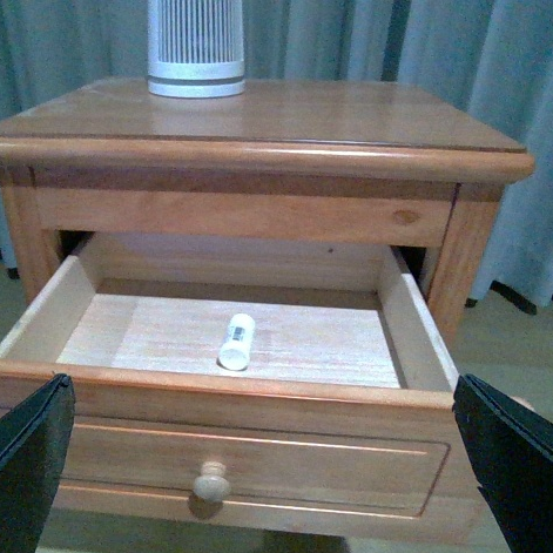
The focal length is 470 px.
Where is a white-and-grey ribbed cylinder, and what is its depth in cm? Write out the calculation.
Position in the image: (196, 48)
Edge pixels: (148, 49), (243, 49)
Size in pixels = 243 - 148 = 95 px
Actual size: about 12.3 cm
Distance = focal length * actual size / size in pixels = 470 * 12.3 / 95 = 60.9 cm
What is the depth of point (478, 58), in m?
0.84
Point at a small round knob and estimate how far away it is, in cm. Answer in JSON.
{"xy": [211, 480], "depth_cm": 31.6}
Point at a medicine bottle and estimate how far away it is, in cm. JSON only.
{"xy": [236, 341], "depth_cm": 47.8}
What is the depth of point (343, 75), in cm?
90.8
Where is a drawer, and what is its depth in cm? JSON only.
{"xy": [142, 388], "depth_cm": 28.5}
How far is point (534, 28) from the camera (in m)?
0.84
